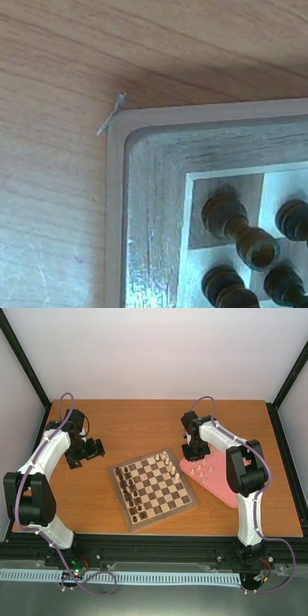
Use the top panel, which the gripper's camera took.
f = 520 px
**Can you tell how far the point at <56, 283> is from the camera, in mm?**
226 millimetres.

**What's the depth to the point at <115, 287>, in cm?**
22.0 centimetres.

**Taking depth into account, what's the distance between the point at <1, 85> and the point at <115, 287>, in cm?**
9.5 centimetres.

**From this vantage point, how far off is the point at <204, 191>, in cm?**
20.7 centimetres.

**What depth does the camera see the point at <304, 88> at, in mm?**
238 millimetres.

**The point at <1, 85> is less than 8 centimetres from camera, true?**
Nope.

